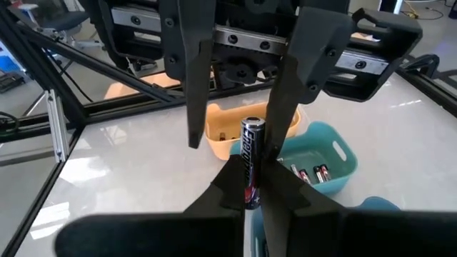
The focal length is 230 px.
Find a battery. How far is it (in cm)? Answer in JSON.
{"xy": [253, 123], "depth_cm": 10.1}
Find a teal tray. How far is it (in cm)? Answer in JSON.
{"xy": [318, 147], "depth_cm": 36.6}
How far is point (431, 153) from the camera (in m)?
0.35
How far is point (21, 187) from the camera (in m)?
0.44
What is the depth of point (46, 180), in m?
0.45
